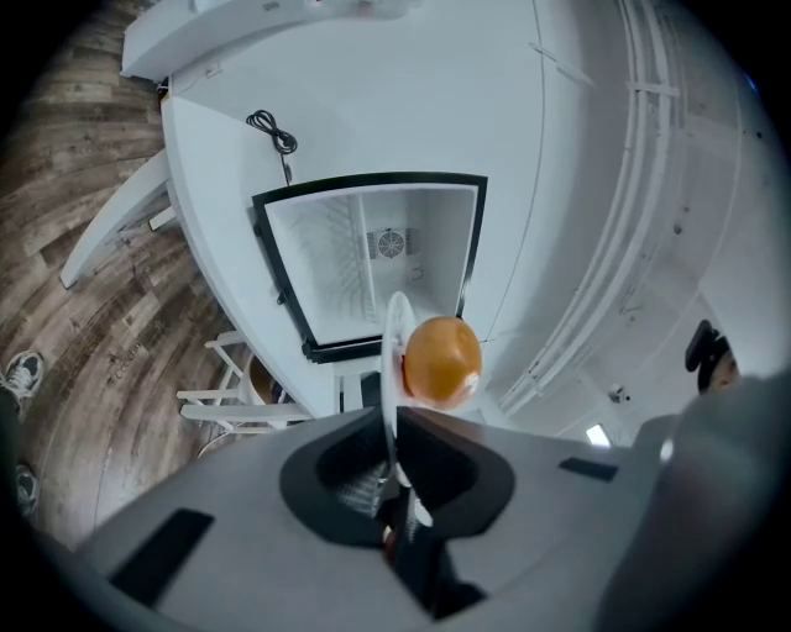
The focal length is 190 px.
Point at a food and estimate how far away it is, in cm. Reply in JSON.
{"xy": [443, 363], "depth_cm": 14.1}
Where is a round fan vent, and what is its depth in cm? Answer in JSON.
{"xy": [391, 242], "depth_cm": 56.8}
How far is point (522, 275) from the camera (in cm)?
138.8
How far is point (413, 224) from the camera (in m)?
0.548
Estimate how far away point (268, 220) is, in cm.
28.1
